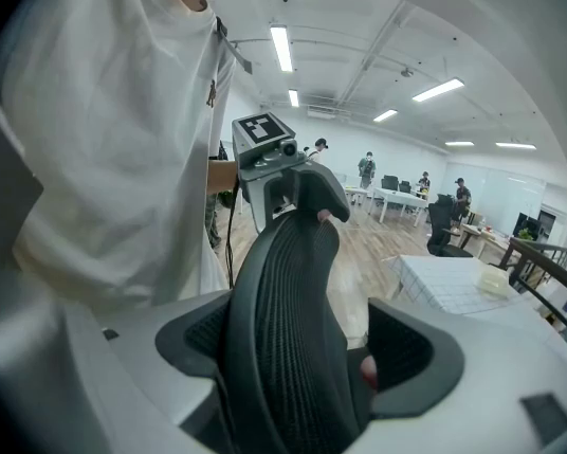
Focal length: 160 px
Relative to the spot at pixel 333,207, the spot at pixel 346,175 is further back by 3.06 meters.
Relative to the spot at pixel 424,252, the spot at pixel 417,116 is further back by 1.51 meters.
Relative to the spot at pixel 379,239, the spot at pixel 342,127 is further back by 2.08 meters.
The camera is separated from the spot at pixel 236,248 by 2.20 meters.
